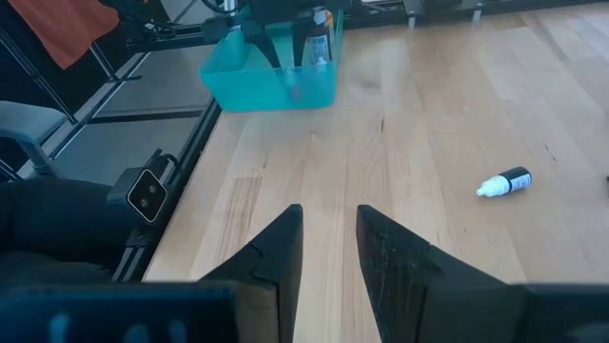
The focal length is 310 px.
the point at (534, 159) vs the point at (149, 86) nearer camera: the point at (534, 159)
the dark bottle at (503, 183) z-depth: 0.278 m
the point at (534, 159) / the dark bottle at (503, 183) distance: 0.065 m
